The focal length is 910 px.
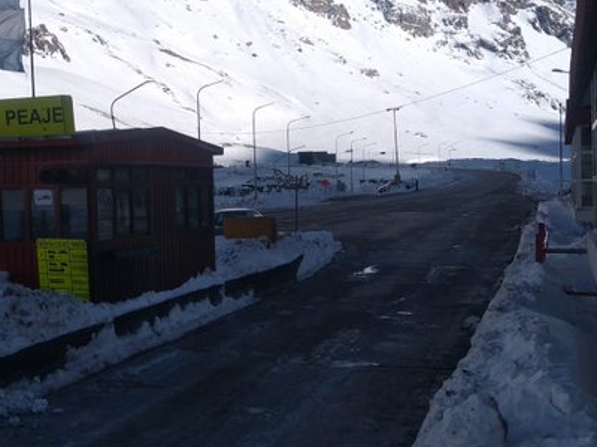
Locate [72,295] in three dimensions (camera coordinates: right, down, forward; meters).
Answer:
(-3.51, 1.13, 13.90)

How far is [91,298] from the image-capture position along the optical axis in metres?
14.3

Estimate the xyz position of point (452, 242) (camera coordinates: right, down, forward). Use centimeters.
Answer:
(522, 63, 3142)

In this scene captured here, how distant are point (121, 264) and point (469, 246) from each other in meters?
17.0

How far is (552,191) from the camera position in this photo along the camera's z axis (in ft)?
247

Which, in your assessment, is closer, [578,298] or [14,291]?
[14,291]

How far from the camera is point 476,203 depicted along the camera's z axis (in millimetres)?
57848

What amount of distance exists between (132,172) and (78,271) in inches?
89.3

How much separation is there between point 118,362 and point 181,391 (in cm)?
190

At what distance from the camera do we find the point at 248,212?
3477 centimetres

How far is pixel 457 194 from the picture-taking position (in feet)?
235

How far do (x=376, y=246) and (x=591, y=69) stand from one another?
16.0 m

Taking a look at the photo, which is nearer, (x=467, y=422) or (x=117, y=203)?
(x=467, y=422)

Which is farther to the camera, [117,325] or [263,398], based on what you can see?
[117,325]

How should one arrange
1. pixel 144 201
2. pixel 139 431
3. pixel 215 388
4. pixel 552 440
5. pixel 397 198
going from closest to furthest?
pixel 552 440, pixel 139 431, pixel 215 388, pixel 144 201, pixel 397 198

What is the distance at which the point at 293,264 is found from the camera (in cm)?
2160

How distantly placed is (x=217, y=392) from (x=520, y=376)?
3.47m

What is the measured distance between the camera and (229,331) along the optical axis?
14653 millimetres

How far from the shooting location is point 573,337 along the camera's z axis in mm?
12313

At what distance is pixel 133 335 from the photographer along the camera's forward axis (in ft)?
44.4

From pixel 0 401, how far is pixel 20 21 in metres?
10.1

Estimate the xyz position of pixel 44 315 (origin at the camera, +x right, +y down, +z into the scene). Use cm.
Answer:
(-352, 127, 1235)

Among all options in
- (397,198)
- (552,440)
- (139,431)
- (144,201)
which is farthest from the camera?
(397,198)
